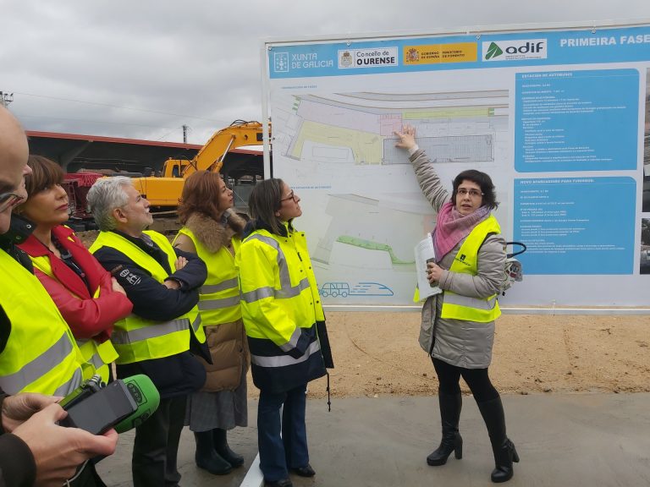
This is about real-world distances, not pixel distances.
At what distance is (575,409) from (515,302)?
1.54 m

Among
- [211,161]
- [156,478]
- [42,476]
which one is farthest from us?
[211,161]

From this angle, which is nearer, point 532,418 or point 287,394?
point 287,394

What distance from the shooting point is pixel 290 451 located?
10.3 feet

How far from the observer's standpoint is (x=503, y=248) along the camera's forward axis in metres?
2.82

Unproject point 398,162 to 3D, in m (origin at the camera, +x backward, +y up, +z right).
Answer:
(-3.05, 0.52, 0.47)

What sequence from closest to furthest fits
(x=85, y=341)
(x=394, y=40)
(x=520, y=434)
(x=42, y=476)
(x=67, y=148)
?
(x=42, y=476), (x=85, y=341), (x=394, y=40), (x=520, y=434), (x=67, y=148)

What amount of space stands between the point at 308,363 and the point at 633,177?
227 cm

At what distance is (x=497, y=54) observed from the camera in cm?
292

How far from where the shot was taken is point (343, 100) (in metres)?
3.06

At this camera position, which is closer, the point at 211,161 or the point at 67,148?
the point at 211,161

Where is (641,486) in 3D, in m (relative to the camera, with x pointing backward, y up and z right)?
(-2.87, -1.47, 1.91)

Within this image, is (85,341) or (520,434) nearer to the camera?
(85,341)

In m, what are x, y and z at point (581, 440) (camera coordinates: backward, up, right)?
(-3.44, -1.43, 1.86)

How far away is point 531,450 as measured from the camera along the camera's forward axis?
10.9 ft

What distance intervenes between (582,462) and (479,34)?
113 inches

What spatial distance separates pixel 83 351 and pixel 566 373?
4.56m

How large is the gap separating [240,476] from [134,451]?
955mm

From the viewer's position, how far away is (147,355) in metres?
2.38

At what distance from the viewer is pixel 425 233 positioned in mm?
3129

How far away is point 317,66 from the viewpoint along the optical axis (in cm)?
307

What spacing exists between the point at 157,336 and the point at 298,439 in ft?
4.16

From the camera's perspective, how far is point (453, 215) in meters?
2.85
